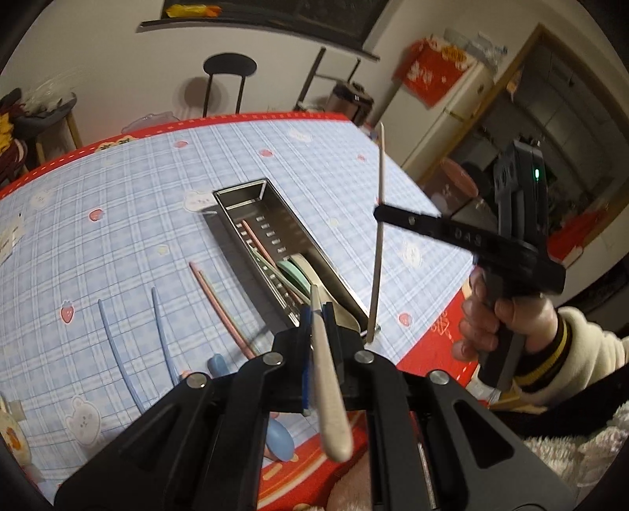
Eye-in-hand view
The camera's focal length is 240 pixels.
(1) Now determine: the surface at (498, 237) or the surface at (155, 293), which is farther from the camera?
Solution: the surface at (155, 293)
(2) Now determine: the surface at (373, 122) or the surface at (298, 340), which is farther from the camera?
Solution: the surface at (373, 122)
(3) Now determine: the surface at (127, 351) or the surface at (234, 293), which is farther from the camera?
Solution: the surface at (234, 293)
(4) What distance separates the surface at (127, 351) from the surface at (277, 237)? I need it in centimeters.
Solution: about 27.1 cm
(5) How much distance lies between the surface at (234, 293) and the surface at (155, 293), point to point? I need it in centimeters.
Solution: about 10.6 cm
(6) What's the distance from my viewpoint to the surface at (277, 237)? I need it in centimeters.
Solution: about 37.0 cm
